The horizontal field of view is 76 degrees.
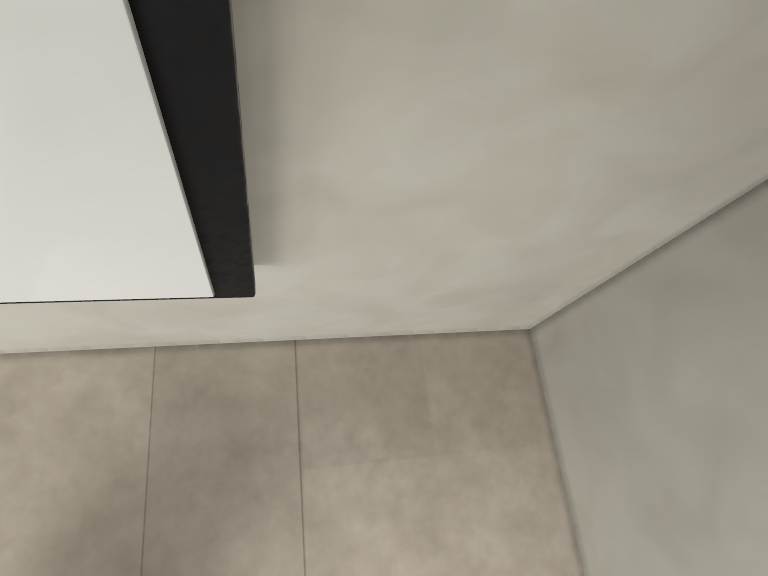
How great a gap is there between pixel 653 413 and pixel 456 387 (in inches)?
33.99

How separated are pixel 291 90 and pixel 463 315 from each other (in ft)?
4.99

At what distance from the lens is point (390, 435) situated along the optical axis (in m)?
2.21

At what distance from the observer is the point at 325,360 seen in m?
2.27

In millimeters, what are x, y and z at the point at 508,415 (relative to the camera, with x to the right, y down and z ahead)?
(596, 610, 2356)

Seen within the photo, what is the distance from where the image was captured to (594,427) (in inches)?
81.13

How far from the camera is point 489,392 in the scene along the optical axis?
2379 mm

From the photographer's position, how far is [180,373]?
6.964ft

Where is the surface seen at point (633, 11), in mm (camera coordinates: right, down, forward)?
(391, -434, 772)

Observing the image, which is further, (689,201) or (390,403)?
(390,403)

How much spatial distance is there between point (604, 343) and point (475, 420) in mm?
691

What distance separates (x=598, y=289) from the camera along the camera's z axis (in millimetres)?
2015

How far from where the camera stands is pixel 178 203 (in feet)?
2.77

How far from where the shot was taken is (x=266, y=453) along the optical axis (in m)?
2.07

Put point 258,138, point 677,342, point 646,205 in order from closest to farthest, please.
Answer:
point 258,138, point 646,205, point 677,342

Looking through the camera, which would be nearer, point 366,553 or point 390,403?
point 366,553

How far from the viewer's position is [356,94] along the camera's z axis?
87.4cm

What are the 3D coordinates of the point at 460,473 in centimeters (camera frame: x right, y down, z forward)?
(34.3, 83.2, 220.7)

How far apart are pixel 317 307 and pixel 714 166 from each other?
52.26 inches

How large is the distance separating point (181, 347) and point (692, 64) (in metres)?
2.04

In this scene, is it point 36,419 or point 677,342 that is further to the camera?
point 36,419

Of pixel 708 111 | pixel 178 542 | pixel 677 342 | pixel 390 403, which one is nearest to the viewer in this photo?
pixel 708 111

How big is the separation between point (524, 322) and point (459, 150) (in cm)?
153.6
